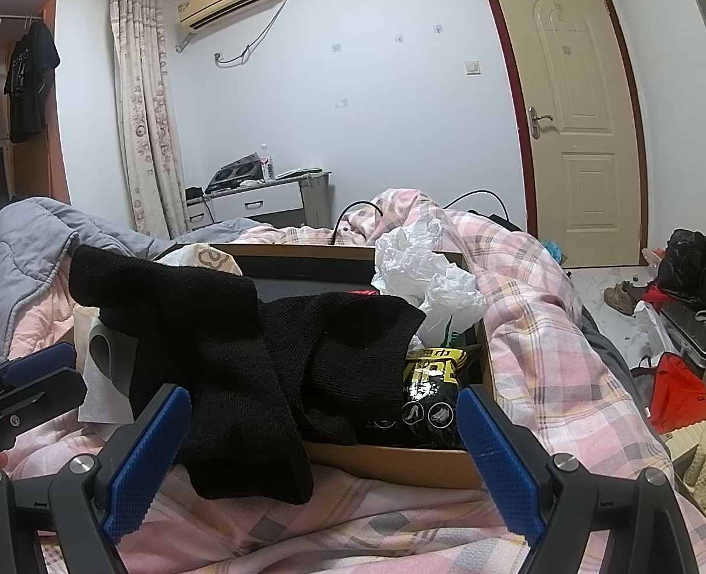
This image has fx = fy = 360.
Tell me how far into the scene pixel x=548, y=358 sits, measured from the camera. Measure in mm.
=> approx. 261 mm
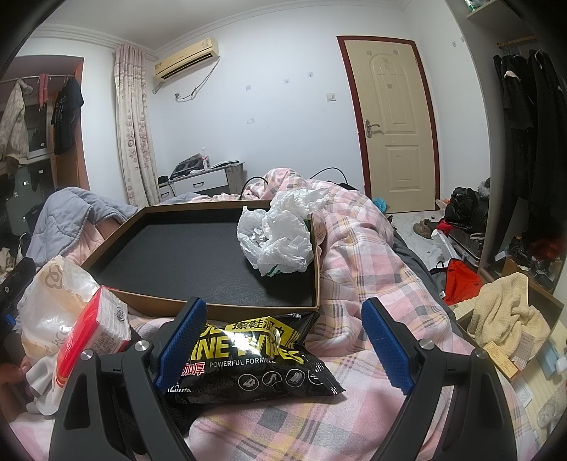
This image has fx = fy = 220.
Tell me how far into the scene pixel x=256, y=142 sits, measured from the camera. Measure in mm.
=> approx. 1885 mm
